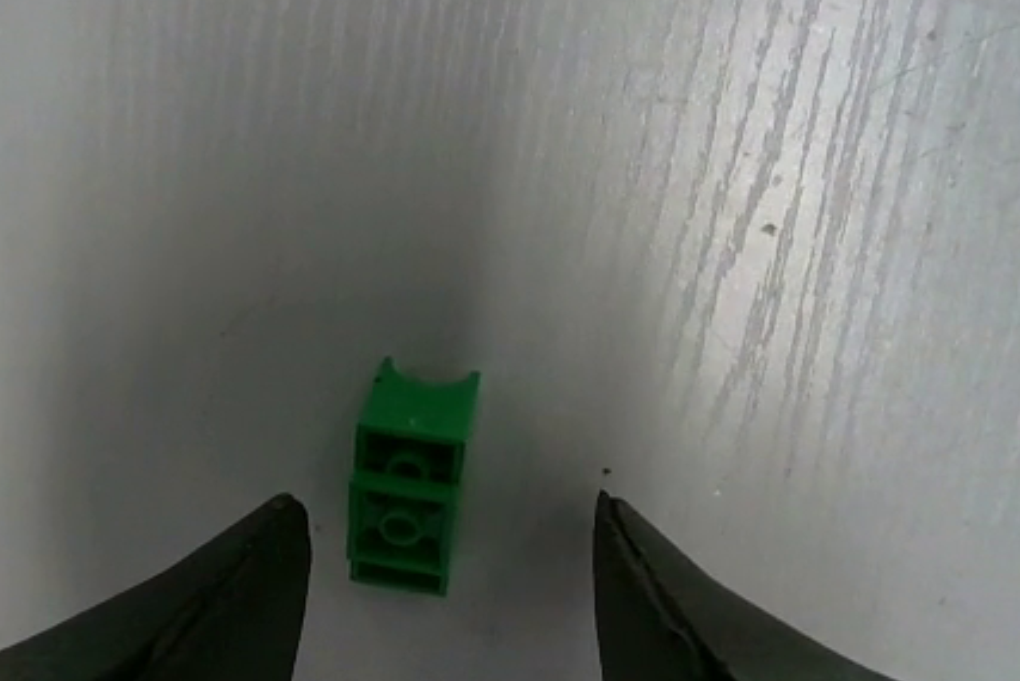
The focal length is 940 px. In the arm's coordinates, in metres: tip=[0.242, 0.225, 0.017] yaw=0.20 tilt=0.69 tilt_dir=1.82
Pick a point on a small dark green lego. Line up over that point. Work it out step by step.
Small dark green lego: pixel (416, 424)
Spot straight below the gripper: (448, 519)
Offset right in the image ~ -0.003 m
Offset up in the image ~ 0.018 m
Image right, in the arm's axes = (cos(yaw), sin(yaw)) = (cos(0.20), sin(0.20)) = (0.980, 0.199)
Image up, in the arm's axes = (-sin(yaw), cos(yaw)) = (-0.199, 0.980)
Move = offset right * image right + offset up * image up = -0.003 * (0.980, 0.199) + 0.018 * (-0.199, 0.980) = (-0.007, 0.017) m
Goal = tip + move = (0.242, 0.225) + (-0.007, 0.017) = (0.235, 0.242) m
Length of the move = sqrt((-0.007)**2 + 0.017**2) = 0.018 m
Lined up before moving (within 0.02 m)? 0.018 < 0.02, so yes
